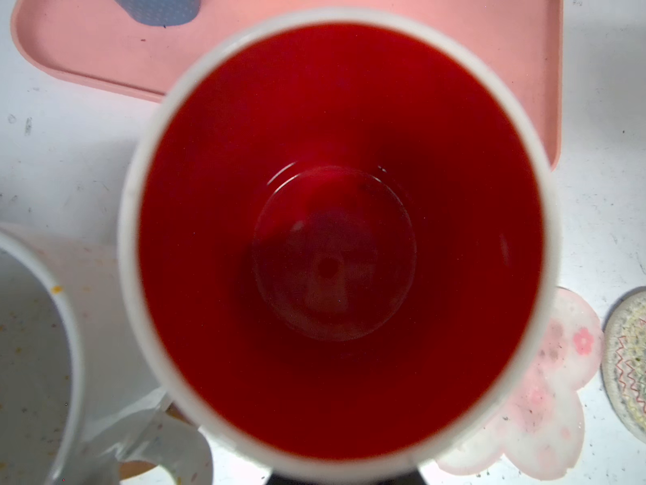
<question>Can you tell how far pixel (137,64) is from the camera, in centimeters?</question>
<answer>19.4</answer>
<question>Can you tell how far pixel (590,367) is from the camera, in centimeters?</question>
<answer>18.7</answer>
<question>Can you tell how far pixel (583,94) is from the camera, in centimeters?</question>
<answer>21.9</answer>
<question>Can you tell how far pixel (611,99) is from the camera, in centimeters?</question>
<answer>22.0</answer>
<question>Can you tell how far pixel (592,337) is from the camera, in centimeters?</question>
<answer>19.0</answer>
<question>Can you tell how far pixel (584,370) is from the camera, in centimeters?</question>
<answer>18.7</answer>
